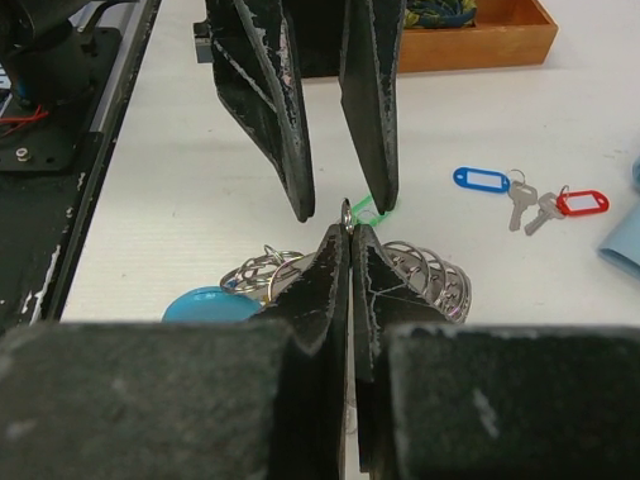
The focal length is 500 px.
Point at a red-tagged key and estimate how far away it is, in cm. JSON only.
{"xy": [579, 202], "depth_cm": 41.4}
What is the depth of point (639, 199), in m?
0.387
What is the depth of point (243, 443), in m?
0.029
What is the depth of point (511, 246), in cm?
38.0
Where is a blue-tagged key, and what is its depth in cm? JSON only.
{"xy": [476, 179], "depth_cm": 42.2}
